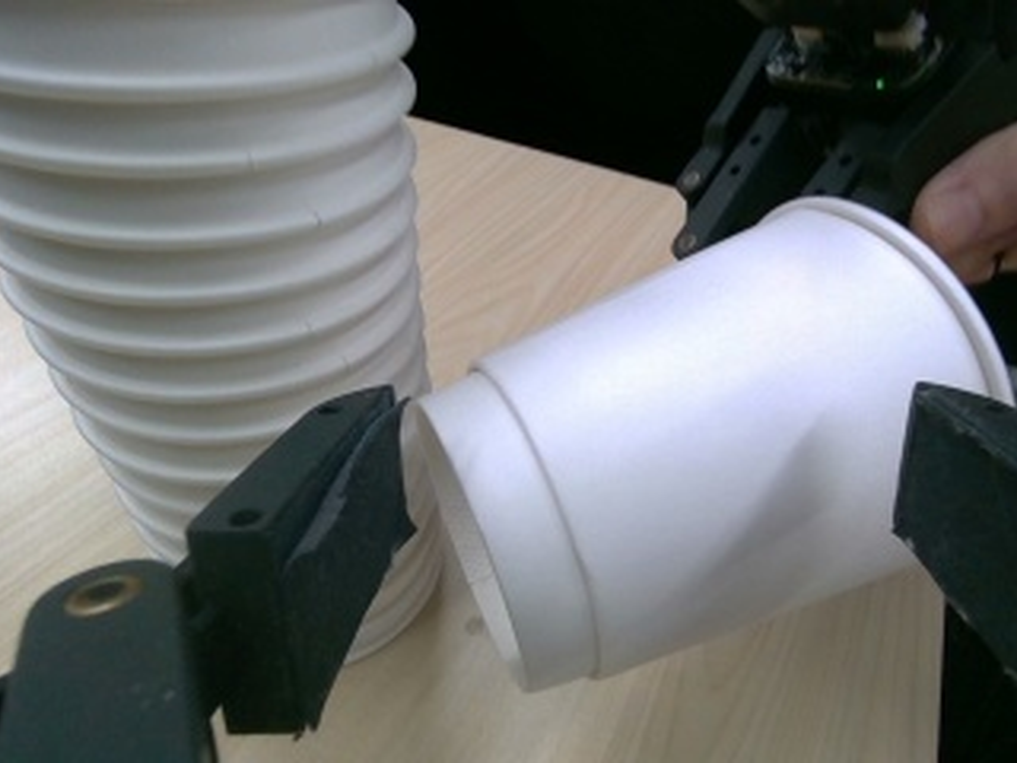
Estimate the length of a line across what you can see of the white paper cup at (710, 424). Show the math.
Real size ≈ 7.3 cm
Edges: (640, 283), (799, 601)
Apparent size = √((799 - 640)² + (601 - 283)²) = 356 px
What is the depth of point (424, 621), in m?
0.236
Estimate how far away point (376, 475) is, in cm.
8.9
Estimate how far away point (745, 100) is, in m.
0.201
